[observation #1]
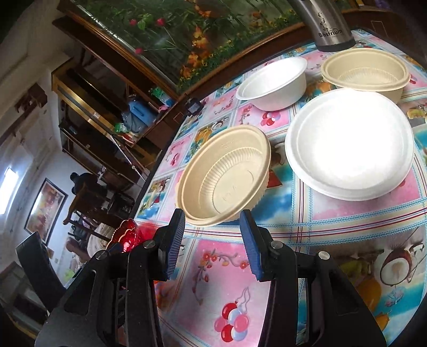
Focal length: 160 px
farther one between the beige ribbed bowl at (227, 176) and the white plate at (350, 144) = the beige ribbed bowl
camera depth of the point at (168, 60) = 116cm
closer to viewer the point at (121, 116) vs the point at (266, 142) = the point at (266, 142)
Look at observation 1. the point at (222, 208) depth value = 22cm
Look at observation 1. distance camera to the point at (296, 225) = 14cm
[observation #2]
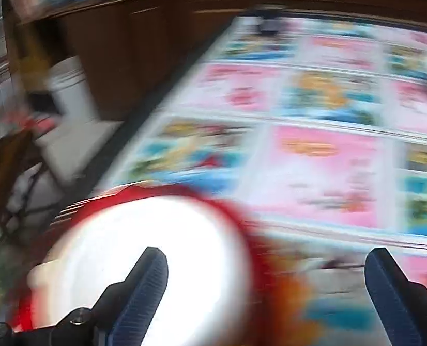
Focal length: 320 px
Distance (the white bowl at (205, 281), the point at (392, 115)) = 31cm
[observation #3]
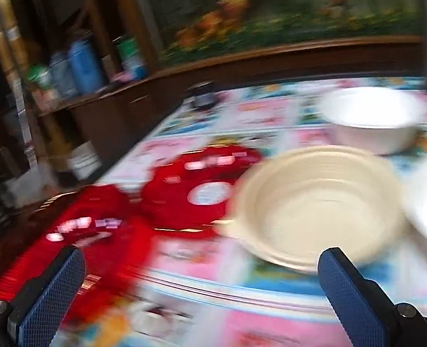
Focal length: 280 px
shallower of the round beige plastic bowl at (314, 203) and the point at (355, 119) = the round beige plastic bowl at (314, 203)
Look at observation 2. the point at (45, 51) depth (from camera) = 174cm
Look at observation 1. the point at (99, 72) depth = 241cm
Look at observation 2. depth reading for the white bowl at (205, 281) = 18cm
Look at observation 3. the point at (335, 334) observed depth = 15cm
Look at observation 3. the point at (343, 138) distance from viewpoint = 31cm
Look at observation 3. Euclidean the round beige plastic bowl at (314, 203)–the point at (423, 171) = 11cm
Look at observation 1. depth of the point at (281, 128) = 22cm
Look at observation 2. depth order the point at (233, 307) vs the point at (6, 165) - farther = the point at (6, 165)
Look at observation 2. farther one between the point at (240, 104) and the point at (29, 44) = the point at (29, 44)
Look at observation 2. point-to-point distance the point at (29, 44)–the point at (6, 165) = 125cm
